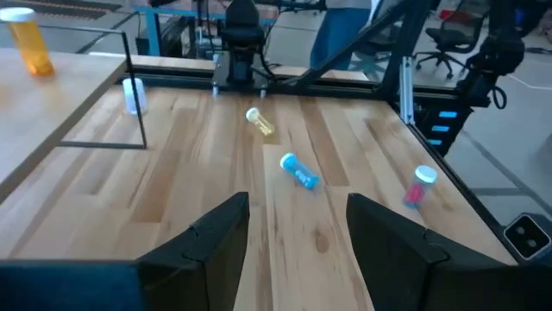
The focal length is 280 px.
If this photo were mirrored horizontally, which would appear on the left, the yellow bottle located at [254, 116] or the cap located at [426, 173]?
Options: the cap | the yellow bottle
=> the cap
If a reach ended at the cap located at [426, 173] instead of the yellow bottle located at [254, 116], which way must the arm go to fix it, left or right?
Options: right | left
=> left
